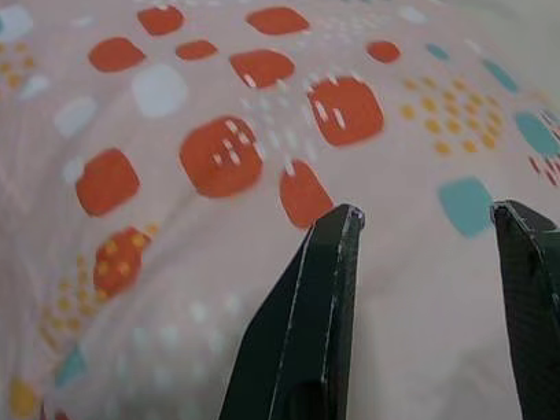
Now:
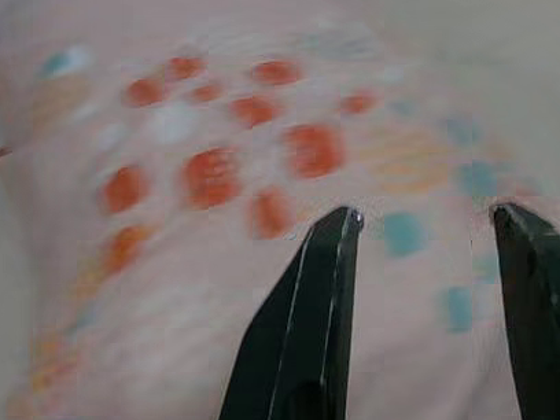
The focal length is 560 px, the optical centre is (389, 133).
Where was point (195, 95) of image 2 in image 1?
[179, 54]
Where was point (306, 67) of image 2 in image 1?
[313, 13]
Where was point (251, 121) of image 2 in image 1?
[259, 81]
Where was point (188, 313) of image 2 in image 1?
[219, 337]
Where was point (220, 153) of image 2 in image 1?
[227, 123]
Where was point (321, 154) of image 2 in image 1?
[357, 114]
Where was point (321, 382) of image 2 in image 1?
on the gripper
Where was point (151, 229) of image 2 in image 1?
[155, 230]
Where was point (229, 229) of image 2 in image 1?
[255, 221]
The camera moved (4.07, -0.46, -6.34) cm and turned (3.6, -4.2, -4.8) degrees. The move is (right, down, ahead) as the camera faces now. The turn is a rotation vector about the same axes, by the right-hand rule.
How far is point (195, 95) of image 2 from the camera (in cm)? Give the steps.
Same point in image 1: (179, 54)
Lens distortion: small
Without the rotation = (179, 54) rotated by (-3.6, 4.2, 4.8) degrees = (232, 76)
Disparity in x = 232 - 195 = 37 px
Pixels from centre = 232 - 389 = -157 px
Depth = (focal length * move right - pixels from centre * move ahead) / disparity = (560 * 4.07 - (-157) * (-6.34)) / 37 = (2279.2 - 995.38) / 37 = 1283.82 / 37 = 34.7 cm
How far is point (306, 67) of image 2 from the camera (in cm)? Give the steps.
Same point in image 1: (313, 13)
Lens distortion: small
Without the rotation = (313, 13) rotated by (-3.6, 4.2, 4.8) degrees = (364, 46)
Disparity in x = 364 - 306 = 58 px
Pixels from centre = 364 - 389 = -25 px
Depth = (focal length * move right - pixels from centre * move ahead) / disparity = (560 * 4.07 - (-25) * (-6.34)) / 58 = (2279.2 - 158.5) / 58 = 2120.7 / 58 = 36.6 cm
